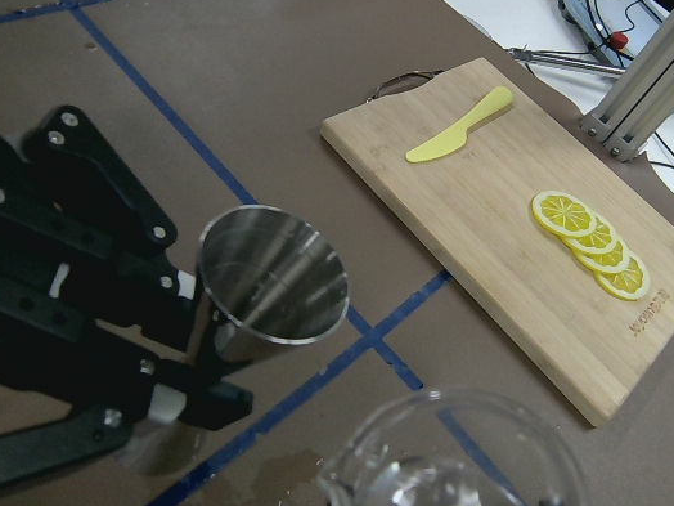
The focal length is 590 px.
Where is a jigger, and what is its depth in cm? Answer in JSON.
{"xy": [273, 285], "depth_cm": 20.9}
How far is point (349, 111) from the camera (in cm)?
53.8
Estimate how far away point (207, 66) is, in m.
0.54
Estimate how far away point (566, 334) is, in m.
0.46
